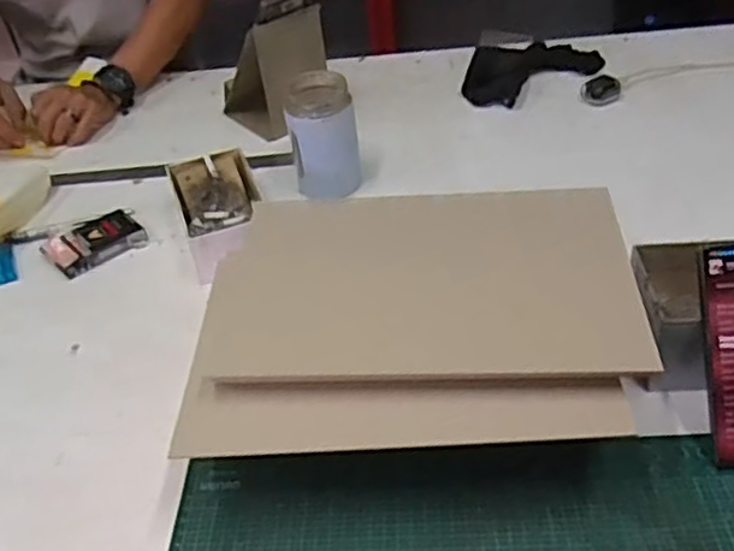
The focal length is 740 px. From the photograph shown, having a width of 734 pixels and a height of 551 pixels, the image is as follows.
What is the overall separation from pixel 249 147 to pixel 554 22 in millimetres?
1554

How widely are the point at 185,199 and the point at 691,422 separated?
0.580 meters

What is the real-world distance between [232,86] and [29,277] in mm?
382

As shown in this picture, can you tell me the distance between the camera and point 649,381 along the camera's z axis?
0.622m

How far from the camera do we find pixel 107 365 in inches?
28.49

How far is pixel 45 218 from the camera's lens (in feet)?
2.954

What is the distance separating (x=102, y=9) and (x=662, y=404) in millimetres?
1050

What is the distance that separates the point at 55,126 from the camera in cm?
103.6

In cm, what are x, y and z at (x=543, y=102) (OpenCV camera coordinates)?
(24.5, -24.0, 103.1)

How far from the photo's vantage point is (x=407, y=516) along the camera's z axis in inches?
21.56

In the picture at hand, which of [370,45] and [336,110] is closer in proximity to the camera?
[336,110]

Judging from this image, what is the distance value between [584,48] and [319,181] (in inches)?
21.10

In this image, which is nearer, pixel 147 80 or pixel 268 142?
pixel 268 142

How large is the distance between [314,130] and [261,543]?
47.8cm

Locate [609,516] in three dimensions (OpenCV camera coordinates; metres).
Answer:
(0.174, 0.173, 0.532)

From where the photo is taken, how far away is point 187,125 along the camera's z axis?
3.547 ft

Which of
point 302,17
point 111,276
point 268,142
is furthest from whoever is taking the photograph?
point 268,142

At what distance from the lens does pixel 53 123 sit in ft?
3.389

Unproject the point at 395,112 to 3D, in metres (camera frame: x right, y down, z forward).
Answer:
(0.040, -0.230, 1.045)

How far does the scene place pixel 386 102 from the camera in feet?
3.511

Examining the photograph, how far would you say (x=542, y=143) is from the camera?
0.958m

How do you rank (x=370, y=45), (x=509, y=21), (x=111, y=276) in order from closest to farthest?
(x=111, y=276) → (x=370, y=45) → (x=509, y=21)

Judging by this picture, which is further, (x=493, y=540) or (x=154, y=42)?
(x=154, y=42)
